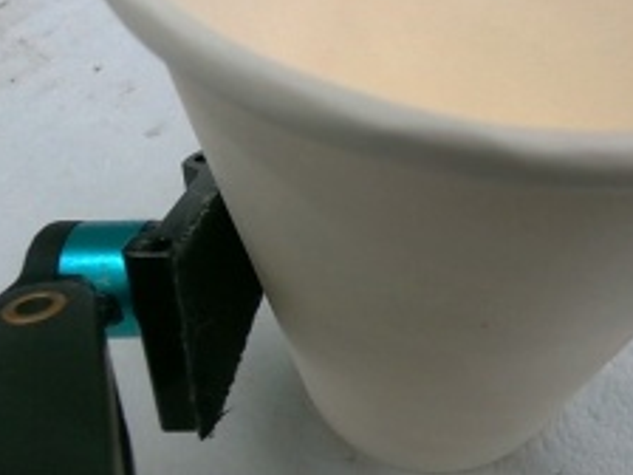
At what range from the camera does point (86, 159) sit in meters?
0.157

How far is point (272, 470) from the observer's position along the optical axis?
111 millimetres

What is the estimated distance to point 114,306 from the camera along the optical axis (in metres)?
0.075

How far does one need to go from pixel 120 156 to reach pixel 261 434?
0.259 feet

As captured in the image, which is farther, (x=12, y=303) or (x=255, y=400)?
(x=255, y=400)

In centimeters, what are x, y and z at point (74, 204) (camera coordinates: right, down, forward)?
(-5.5, -0.8, 14.9)

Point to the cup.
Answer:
(510,159)

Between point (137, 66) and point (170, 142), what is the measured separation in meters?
0.032

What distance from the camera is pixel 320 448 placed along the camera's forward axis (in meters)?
0.112

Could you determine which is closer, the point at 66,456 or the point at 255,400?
the point at 66,456

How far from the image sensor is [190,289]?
7.4 centimetres

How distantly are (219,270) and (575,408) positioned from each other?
73mm

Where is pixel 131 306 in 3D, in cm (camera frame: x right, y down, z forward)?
(-2.1, 0.8, 7.4)

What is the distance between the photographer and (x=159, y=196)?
0.488 feet

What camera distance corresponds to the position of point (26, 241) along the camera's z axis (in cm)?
14.4

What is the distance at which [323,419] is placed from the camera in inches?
4.54

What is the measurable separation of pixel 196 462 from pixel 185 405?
4.2 centimetres
